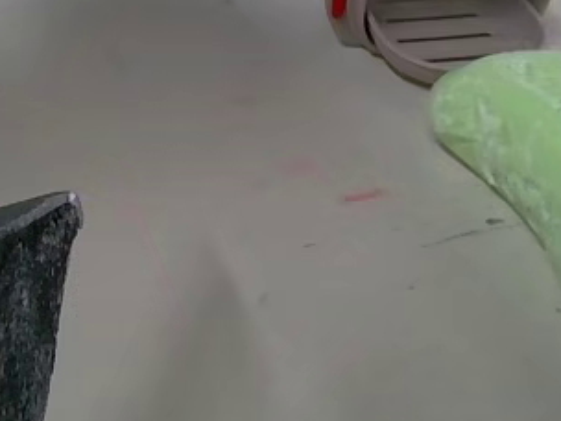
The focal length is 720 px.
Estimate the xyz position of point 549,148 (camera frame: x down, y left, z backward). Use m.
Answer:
(-0.014, -0.061, -0.163)

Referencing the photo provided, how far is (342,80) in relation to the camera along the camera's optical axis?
217mm

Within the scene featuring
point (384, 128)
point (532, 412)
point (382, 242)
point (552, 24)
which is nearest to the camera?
point (532, 412)

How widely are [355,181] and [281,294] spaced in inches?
1.68

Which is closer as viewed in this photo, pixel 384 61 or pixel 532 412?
pixel 532 412

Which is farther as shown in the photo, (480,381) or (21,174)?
(21,174)

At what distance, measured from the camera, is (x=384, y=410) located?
125 millimetres

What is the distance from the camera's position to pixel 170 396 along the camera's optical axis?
0.409 ft

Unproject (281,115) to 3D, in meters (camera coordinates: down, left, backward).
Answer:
(-0.027, 0.000, -0.199)

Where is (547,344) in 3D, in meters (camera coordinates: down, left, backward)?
(0.025, -0.050, -0.137)

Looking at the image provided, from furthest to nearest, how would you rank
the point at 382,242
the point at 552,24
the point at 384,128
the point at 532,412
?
the point at 552,24 → the point at 384,128 → the point at 382,242 → the point at 532,412

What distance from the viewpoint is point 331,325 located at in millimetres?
140

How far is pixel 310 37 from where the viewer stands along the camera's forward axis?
23.8cm

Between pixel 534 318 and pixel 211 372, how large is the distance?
2.51 inches

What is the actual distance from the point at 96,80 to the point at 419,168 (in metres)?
0.098

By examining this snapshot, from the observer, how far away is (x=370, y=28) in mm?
227

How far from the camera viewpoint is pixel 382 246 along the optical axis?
15.8 centimetres

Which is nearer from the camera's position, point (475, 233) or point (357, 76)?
point (475, 233)

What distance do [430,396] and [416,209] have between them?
53 mm

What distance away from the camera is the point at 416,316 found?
0.142 m

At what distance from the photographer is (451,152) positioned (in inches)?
7.42

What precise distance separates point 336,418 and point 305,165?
74mm
